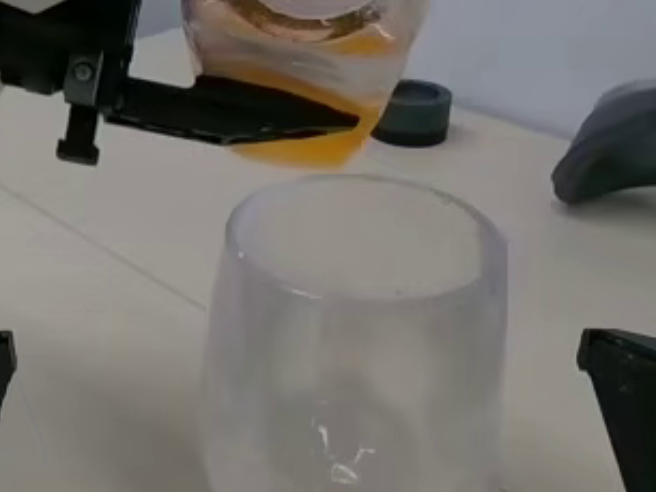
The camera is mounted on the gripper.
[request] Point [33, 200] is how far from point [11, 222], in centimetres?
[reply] approx. 3.3 centimetres
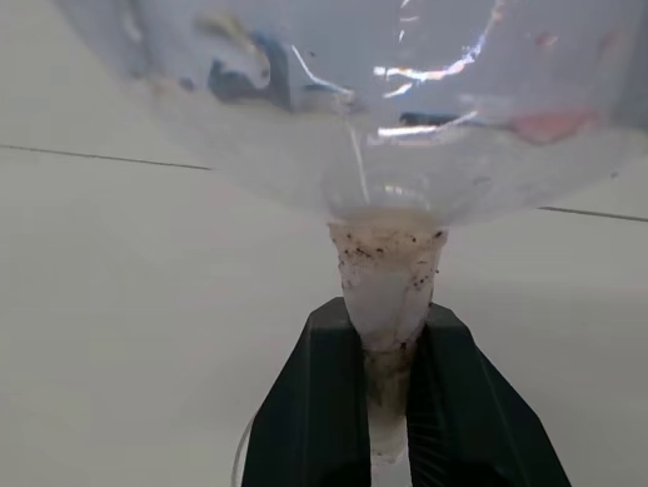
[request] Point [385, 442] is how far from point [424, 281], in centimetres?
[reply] approx. 3.8 centimetres
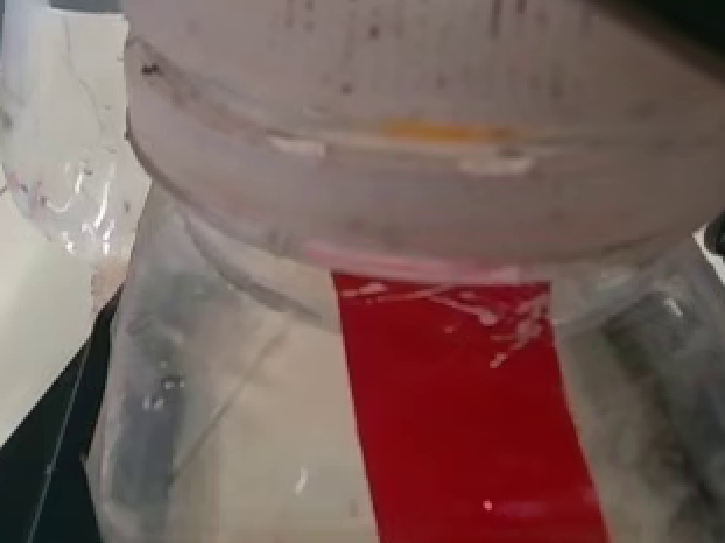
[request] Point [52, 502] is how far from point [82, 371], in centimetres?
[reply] approx. 1.3 centimetres
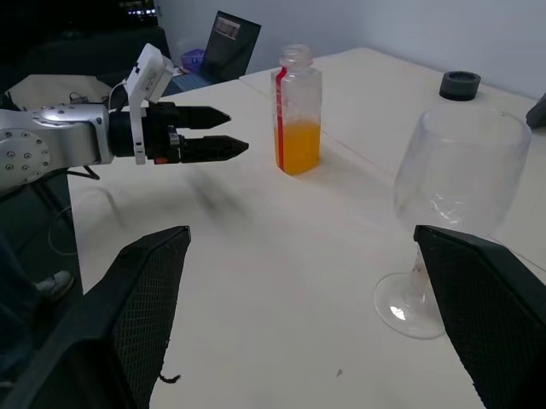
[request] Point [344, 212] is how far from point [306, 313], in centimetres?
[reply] approx. 13.8 centimetres
